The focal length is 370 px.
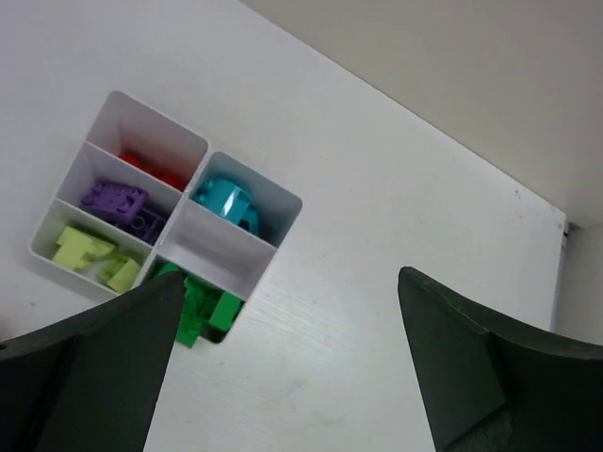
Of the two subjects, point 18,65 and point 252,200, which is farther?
point 18,65

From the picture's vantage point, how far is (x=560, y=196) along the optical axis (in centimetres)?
62.3

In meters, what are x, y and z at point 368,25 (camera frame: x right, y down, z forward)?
(0.088, -0.271, 0.493)

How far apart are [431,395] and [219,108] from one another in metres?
0.449

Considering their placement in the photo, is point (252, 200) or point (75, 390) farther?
point (252, 200)

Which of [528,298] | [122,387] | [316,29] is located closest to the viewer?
[122,387]

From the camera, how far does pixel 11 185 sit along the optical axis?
1.255ft

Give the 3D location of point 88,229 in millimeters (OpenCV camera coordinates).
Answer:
(-208, 1, 358)

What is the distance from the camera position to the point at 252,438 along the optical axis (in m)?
0.395

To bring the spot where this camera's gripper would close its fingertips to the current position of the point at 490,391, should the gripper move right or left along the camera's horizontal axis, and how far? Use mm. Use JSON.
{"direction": "right", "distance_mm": 44}

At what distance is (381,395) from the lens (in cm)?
45.4

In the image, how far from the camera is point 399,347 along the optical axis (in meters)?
0.478

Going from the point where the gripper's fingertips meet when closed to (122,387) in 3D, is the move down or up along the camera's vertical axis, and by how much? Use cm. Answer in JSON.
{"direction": "down", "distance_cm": 2.3}

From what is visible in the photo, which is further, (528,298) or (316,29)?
(528,298)

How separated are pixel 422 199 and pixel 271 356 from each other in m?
0.313

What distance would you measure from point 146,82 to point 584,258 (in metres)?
0.741

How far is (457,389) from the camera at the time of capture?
92 mm

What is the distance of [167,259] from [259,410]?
20.0cm

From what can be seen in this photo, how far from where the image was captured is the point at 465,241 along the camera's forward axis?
560mm

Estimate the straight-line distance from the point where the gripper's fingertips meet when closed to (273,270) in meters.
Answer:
0.305

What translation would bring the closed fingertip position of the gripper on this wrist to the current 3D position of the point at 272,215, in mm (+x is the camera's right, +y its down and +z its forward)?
(-26, -33, 237)

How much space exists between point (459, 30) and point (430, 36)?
0.036 m

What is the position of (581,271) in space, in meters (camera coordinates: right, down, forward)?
(0.475, 0.073, 0.627)

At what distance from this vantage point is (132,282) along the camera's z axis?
36.0 centimetres

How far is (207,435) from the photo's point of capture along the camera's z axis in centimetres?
38.1

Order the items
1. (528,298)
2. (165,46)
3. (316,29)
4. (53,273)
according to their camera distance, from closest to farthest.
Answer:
(53,273)
(165,46)
(316,29)
(528,298)

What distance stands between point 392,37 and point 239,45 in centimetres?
20.9
